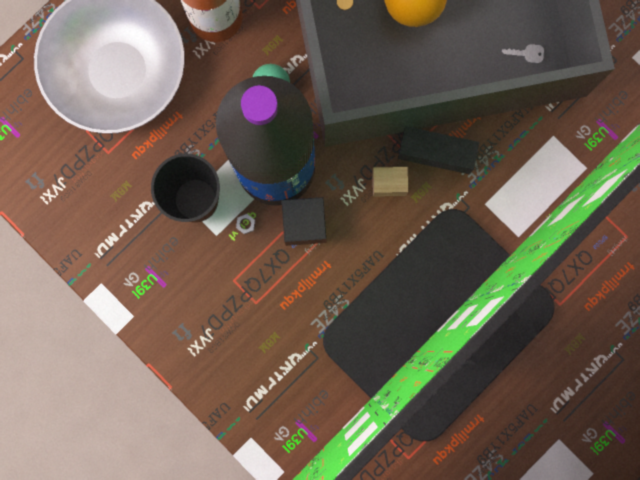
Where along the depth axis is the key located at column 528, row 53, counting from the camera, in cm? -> 121.3
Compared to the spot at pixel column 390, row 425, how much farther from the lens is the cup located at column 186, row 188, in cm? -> 48.9
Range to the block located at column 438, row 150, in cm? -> 117.5
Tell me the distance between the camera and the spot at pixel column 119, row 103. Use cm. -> 121.2
